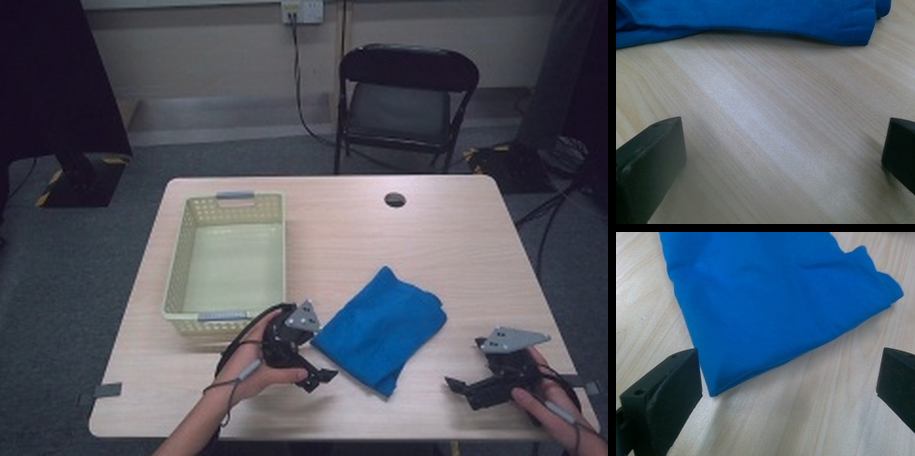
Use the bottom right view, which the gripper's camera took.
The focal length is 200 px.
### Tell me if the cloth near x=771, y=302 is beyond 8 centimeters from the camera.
Yes

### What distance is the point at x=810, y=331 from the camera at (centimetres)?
~13.1 centimeters

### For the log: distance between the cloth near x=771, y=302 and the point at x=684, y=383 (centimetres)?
~8.4 centimeters

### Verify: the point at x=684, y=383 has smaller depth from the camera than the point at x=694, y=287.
Yes

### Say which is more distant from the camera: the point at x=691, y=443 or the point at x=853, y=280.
The point at x=853, y=280

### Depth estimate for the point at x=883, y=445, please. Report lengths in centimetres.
~12.6 centimeters

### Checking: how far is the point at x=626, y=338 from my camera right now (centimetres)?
~14.5 centimeters

